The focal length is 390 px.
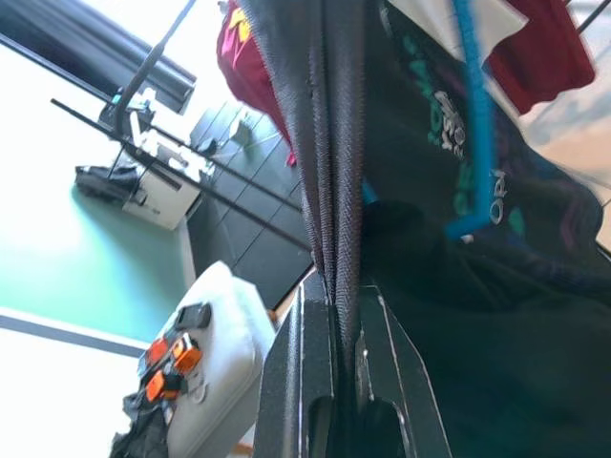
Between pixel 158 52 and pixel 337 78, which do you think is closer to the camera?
pixel 337 78

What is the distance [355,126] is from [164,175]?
780mm

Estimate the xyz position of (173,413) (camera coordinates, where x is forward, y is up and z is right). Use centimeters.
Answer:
(114.2, -54.5, -39.7)

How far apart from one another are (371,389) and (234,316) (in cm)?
113.1

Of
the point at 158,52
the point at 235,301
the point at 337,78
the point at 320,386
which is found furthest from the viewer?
the point at 235,301

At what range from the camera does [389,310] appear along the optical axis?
8.0cm

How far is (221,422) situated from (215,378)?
0.141 metres

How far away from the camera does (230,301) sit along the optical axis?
1203 mm

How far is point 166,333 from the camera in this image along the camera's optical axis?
1353mm

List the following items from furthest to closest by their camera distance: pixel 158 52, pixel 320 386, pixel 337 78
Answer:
pixel 158 52 → pixel 337 78 → pixel 320 386

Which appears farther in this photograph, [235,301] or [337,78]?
[235,301]

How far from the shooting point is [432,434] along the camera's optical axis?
0.063m

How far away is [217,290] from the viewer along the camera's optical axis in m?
1.258

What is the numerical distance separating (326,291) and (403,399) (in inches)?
1.12

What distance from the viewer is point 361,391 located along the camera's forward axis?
0.070 meters

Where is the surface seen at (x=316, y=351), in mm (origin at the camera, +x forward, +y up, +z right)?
(73, -23, 1)

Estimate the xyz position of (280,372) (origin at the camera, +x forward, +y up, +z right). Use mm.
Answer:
(72, -27, -5)

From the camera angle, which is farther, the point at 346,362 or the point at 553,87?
the point at 553,87

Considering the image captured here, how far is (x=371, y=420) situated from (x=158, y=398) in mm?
1270

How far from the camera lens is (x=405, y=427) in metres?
0.061

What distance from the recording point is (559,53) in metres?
0.815

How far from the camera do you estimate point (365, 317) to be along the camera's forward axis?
0.079 metres
